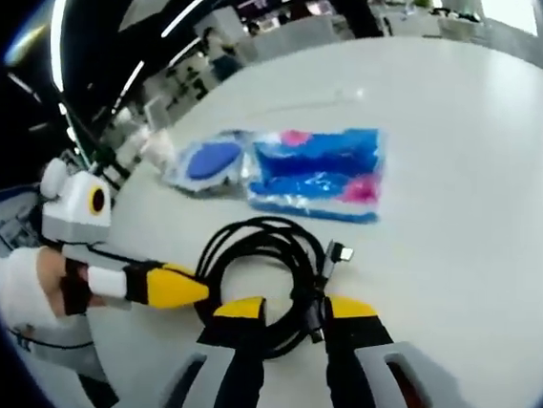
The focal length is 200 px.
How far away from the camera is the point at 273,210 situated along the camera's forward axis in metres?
0.19

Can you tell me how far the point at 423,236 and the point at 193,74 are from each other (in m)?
4.84

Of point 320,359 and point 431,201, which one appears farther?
point 431,201

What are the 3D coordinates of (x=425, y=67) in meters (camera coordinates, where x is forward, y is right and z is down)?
(0.242, 0.295, -0.278)

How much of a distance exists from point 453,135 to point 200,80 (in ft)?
15.33

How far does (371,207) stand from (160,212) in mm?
309

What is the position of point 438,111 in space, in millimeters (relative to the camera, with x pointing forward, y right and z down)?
(168, 204, -119)

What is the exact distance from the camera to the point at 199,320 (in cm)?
15.2

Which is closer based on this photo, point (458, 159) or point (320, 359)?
point (320, 359)

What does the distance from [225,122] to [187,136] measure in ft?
0.52

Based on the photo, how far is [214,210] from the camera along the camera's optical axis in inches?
9.20

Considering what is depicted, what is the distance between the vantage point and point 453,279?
0.272 ft

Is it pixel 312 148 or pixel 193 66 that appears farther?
pixel 193 66

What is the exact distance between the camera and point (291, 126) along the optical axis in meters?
0.27

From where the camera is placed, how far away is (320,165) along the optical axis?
0.567ft

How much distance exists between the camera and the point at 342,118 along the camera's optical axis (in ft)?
0.77

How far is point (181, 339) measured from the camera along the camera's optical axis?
14.6 centimetres
